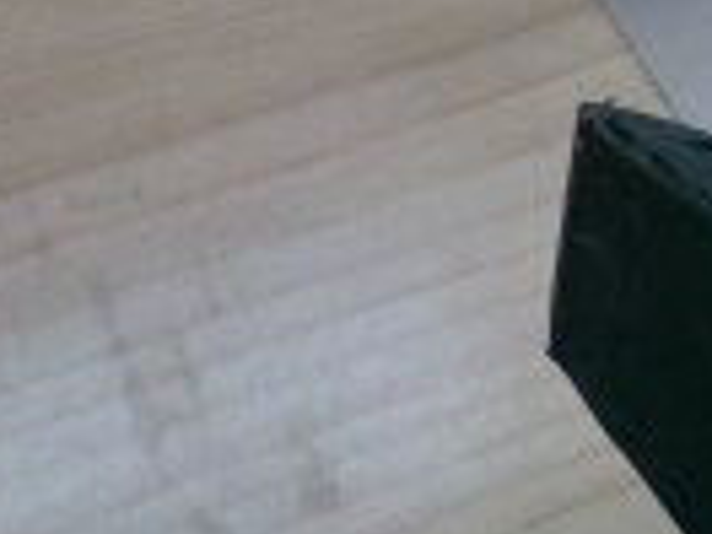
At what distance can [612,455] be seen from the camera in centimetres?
18.7

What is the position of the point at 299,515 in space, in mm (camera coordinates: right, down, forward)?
(-9, 35, 174)

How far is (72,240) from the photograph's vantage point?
0.600ft

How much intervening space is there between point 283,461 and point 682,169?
0.312ft

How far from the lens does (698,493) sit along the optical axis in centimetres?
9.5

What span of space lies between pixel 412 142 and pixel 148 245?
4.8 cm

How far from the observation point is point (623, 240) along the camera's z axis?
102 millimetres

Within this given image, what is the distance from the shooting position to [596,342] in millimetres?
108

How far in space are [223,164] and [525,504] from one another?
0.222 feet

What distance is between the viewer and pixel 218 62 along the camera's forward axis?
0.20 meters

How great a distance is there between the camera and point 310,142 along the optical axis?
19.8 cm

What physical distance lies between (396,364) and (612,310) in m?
0.08

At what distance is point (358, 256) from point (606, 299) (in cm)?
8.9

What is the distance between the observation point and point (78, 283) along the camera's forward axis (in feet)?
0.59

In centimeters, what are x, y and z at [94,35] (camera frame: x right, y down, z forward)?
(-4.5, -4.0, 19.8)

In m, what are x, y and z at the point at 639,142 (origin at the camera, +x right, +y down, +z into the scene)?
(0.022, -0.010, 0.100)

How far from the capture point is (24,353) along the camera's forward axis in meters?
0.17
